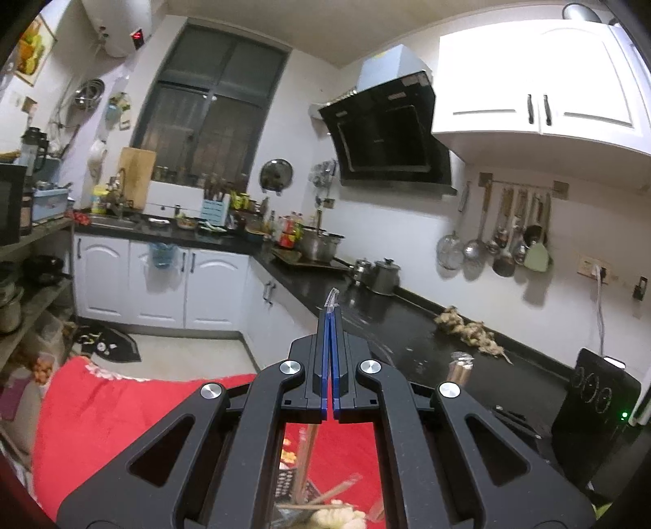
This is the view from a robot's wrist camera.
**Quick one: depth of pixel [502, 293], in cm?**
83.0 cm

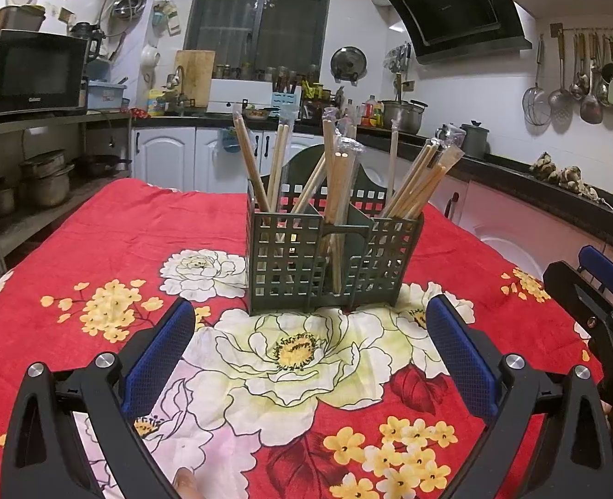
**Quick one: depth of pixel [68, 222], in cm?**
36.2 cm

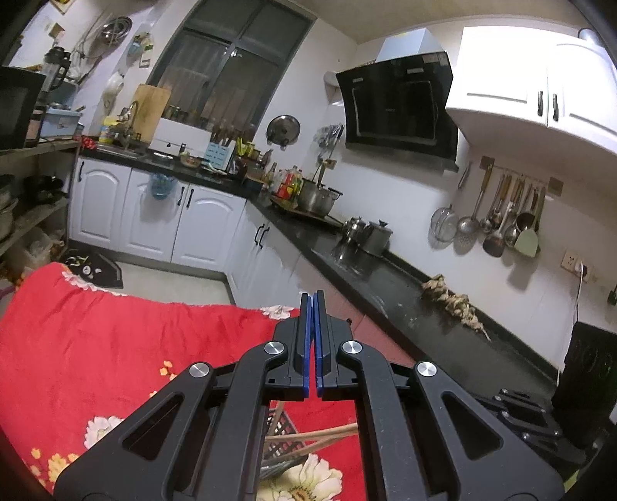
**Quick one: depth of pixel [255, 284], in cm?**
122.0 cm

